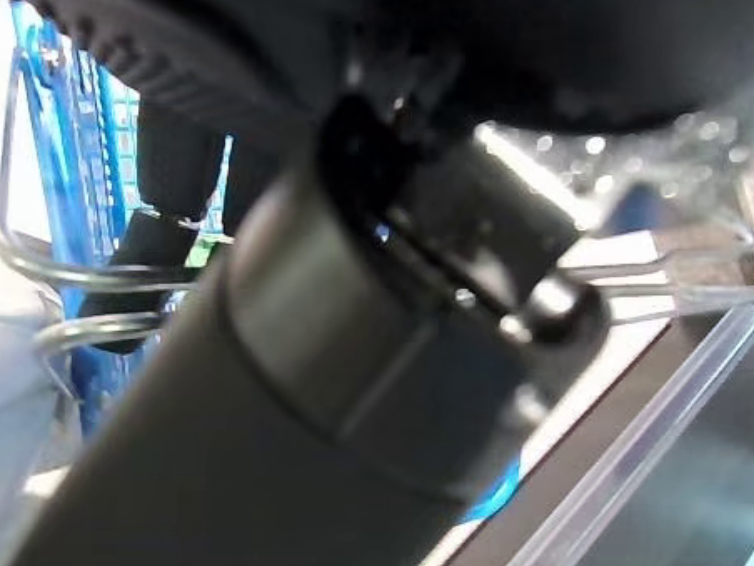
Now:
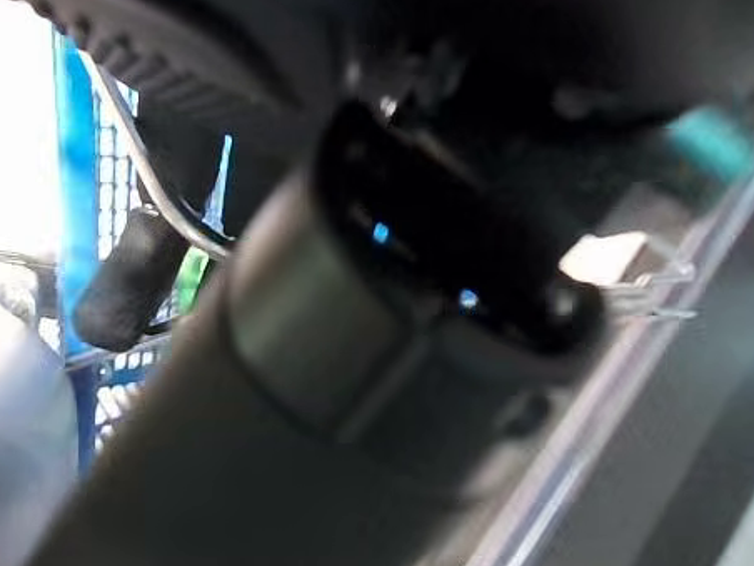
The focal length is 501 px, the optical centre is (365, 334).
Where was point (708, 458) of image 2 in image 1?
out of view
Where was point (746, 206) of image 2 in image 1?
[720, 372]
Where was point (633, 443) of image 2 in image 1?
out of view
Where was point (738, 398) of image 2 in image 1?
[685, 556]
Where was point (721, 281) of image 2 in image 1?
[690, 437]
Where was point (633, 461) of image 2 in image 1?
out of view
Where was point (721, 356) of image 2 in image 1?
[679, 510]
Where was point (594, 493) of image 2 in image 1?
out of view
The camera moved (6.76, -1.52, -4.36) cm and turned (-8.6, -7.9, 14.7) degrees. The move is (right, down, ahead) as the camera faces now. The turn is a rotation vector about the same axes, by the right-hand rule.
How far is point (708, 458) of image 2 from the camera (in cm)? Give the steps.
Match in image 1: out of view, so can't triangulate
Depth by eye ≈ 65.4 cm
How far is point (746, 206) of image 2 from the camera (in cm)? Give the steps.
Match in image 1: (720, 372)
Lens distortion: small
Without the rotation = (720, 372) rotated by (8.6, 7.9, -14.7) degrees = (829, 184)
Disparity in x = 829 - 746 = 83 px
Pixels from centre = 829 - 365 = 464 px
Depth = (focal length * move right - pixels from centre * move ahead) / disparity = (501 * 6.76 - 464 * (-4.36)) / 83 = (3386.76 - (-2023.04)) / 83 = 5409.8 / 83 = 65.2 cm
